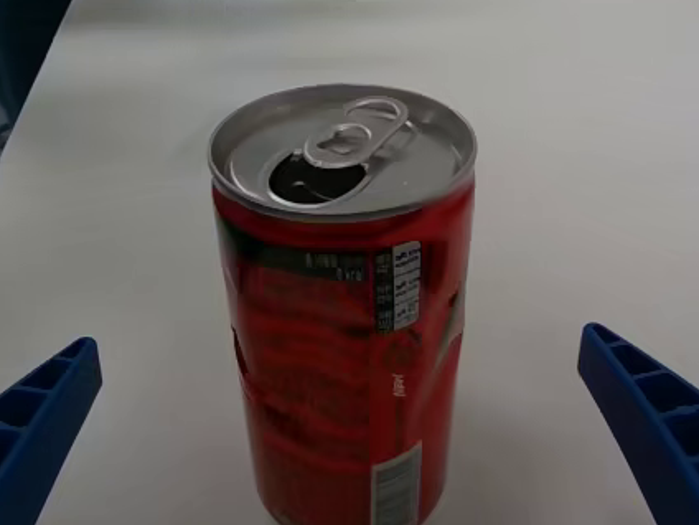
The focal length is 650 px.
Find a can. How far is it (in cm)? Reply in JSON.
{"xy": [347, 248], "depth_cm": 10.9}
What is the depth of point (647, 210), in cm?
28.4
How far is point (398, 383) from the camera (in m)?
0.127
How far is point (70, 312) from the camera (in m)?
0.234
